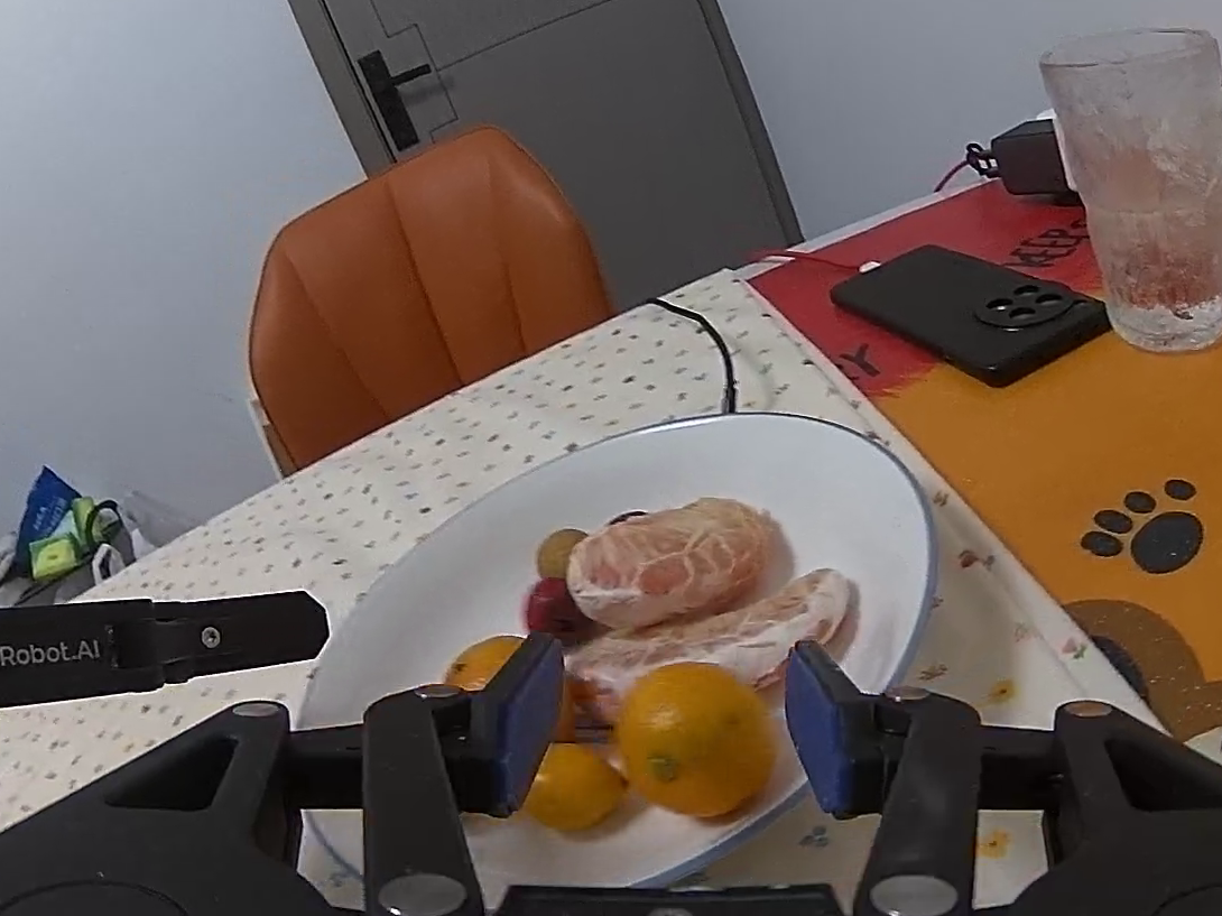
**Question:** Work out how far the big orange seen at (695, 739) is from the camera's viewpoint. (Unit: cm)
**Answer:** 18.9cm

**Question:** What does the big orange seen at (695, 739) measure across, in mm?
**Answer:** 40mm

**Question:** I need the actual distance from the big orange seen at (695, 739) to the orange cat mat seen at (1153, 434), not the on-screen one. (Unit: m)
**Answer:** 0.207m

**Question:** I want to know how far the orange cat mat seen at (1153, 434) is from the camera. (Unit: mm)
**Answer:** 274mm

